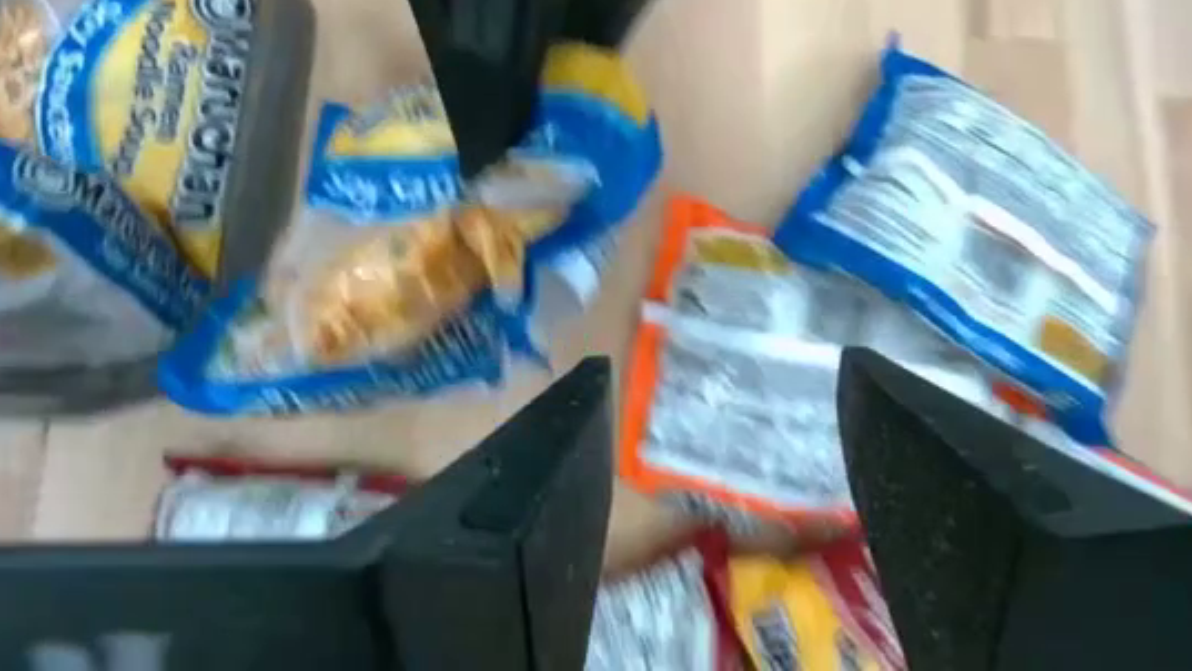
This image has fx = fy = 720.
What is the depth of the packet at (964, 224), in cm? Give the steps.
True size ≈ 12.8 cm
Endpoints: (846, 149), (1130, 330)
Size in the image = √((1130 - 846)² + (330 - 149)²) = 337 px
Distance = focal length × true size / size in the image = 720 × 12.8 / 337 = 27.3 cm
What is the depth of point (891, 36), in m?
0.331
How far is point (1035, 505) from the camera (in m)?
0.062
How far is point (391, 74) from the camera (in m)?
0.314
